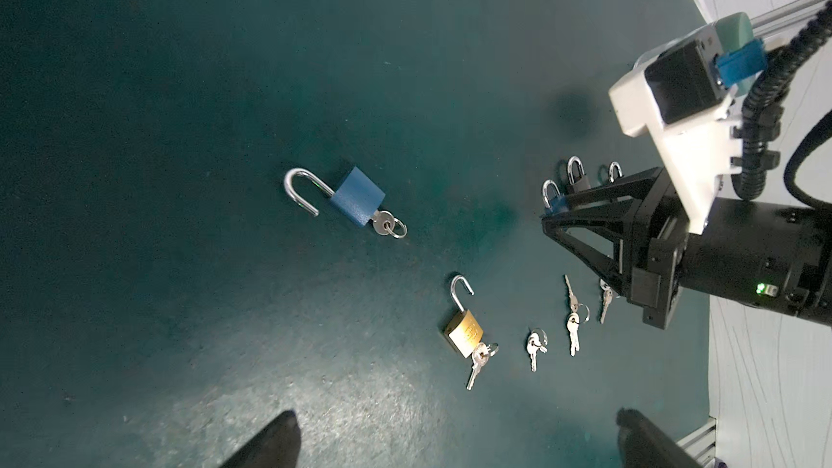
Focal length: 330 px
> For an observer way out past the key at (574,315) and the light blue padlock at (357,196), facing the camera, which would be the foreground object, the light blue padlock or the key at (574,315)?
the key
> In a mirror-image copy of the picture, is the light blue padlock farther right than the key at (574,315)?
yes
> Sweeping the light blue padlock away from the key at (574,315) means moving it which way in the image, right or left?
left
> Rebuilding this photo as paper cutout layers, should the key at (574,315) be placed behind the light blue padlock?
yes
